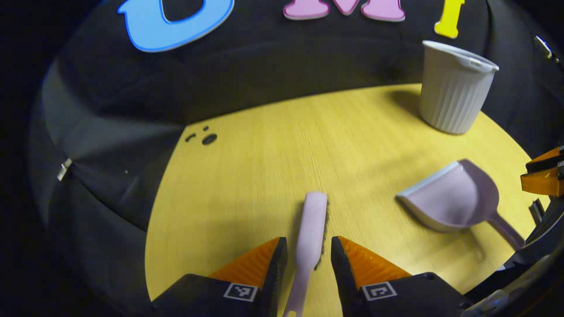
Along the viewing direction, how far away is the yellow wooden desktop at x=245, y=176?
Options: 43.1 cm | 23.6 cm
43.1 cm

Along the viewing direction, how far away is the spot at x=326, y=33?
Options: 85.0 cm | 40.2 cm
40.2 cm

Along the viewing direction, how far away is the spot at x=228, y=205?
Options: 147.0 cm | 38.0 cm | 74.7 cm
38.0 cm

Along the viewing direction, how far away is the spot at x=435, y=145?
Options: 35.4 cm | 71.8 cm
35.4 cm

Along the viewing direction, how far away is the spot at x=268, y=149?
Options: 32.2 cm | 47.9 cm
47.9 cm

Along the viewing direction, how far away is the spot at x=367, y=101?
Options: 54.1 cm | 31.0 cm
54.1 cm

